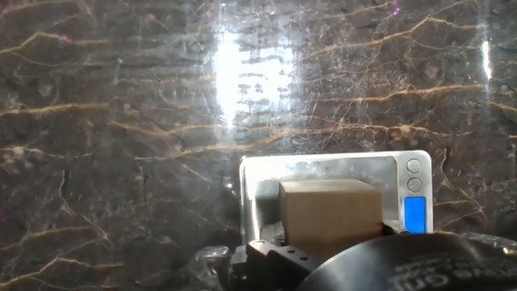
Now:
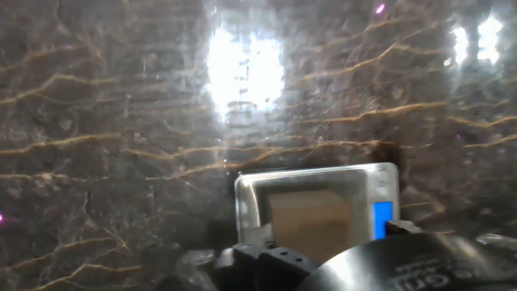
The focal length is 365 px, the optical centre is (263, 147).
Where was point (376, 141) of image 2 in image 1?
[407, 127]
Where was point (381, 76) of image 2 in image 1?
[413, 51]
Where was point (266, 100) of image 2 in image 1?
[281, 73]
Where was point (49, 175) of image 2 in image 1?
[21, 149]
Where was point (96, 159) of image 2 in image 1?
[78, 133]
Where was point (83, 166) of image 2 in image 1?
[62, 141]
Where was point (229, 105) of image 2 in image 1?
[236, 76]
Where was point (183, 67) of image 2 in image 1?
[185, 30]
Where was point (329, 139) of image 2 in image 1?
[352, 122]
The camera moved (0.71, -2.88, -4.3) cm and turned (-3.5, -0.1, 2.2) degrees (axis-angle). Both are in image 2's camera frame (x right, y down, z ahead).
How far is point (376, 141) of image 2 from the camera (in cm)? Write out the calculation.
Same point in image 1: (407, 127)
Lens distortion: small
Without the rotation = (407, 127) rotated by (3.5, 0.1, -2.2) degrees = (407, 99)
Disparity in y = 99 - 141 = -42 px
Pixels from centre = 99 - 147 = -48 px
Depth = (focal length * move down - pixels from centre * move ahead) / disparity = (365 * (-2.88) - (-48) * (-4.3)) / (-42) = (-1051.2 - 206.4) / (-42) = -1257.6 / (-42) = 29.9 cm
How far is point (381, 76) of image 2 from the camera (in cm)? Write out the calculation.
Same point in image 1: (413, 51)
Lens distortion: small
Without the rotation = (413, 51) rotated by (3.5, 0.1, -2.2) degrees = (412, 21)
Disparity in y = 21 - 76 = -55 px
Pixels from centre = 21 - 147 = -126 px
Depth = (focal length * move down - pixels from centre * move ahead) / disparity = (365 * (-2.88) - (-126) * (-4.3)) / (-55) = (-1051.2 - 541.8) / (-55) = -1593 / (-55) = 29.0 cm
